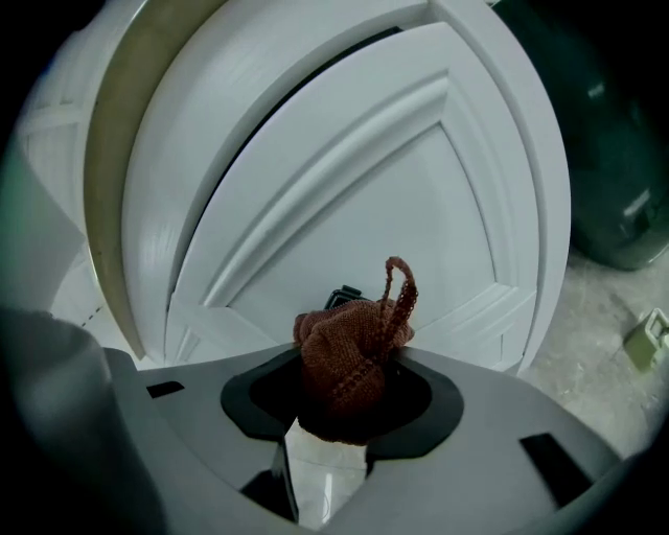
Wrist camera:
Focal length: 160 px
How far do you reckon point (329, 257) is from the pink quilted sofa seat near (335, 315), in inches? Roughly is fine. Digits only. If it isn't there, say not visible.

not visible

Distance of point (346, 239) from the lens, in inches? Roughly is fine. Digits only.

3

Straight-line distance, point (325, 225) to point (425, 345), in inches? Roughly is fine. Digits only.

6

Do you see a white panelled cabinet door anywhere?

Yes.

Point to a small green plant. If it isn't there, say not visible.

not visible

